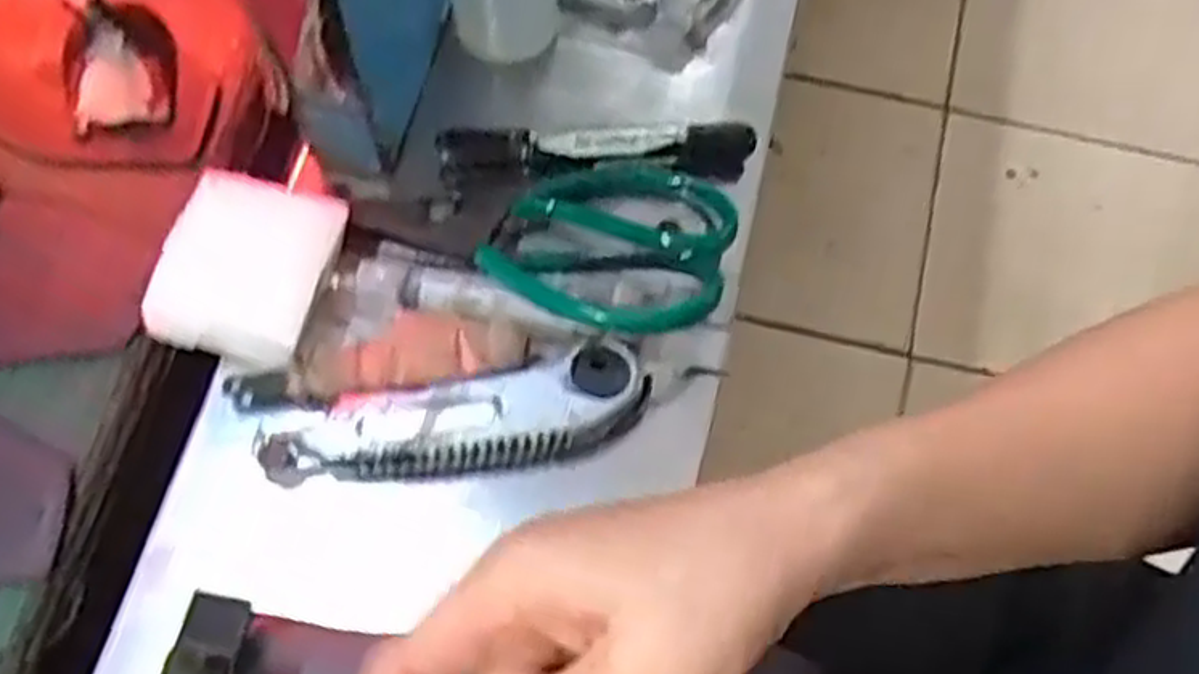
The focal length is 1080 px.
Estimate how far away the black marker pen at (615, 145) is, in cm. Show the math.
Opposite edges: (438, 152), (754, 152)
Physical size parallel to the image plane: about 14.1 cm
Apparent size = 754 - 438 = 316 px
Depth = focal length * physical size / apparent size = 1080 * 14.1 / 316 = 48.2 cm
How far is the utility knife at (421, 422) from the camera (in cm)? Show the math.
Opposite edges: (253, 438), (650, 395)
Physical size parallel to the image plane: about 16.0 cm
Apparent size = sqrt((650 - 253)^2 + (438 - 395)^2) = 399 px
Depth = focal length * physical size / apparent size = 1080 * 16.0 / 399 = 43.3 cm
